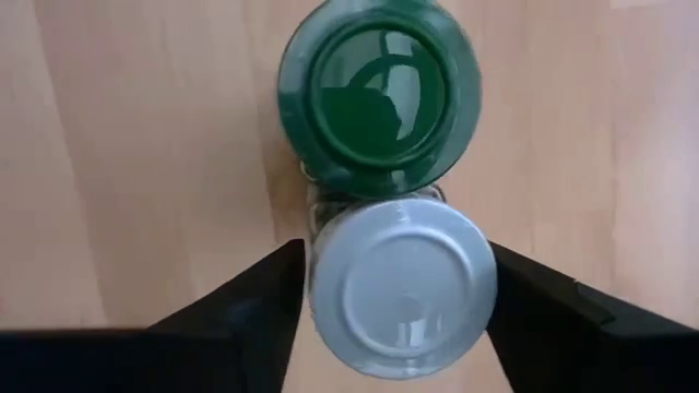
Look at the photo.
> Give a pixel on the silver-lid jar, and its distance along the optical axis in meters.
(403, 286), 0.082 m
> Find the green-lid jar. Give the pixel, then the depth in meters.
(377, 96), 0.077 m
> Find the depth of the surface at (667, 145).
I'd say 0.202 m.
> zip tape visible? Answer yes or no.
no
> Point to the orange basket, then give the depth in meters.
This image doesn't seem to have an orange basket in it.
